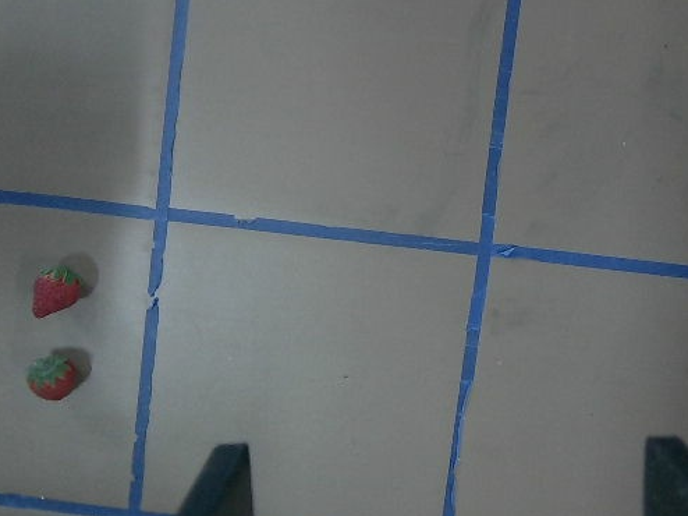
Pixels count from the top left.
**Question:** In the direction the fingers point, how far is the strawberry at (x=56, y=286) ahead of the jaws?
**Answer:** 296mm

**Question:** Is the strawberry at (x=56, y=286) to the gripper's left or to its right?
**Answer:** Left

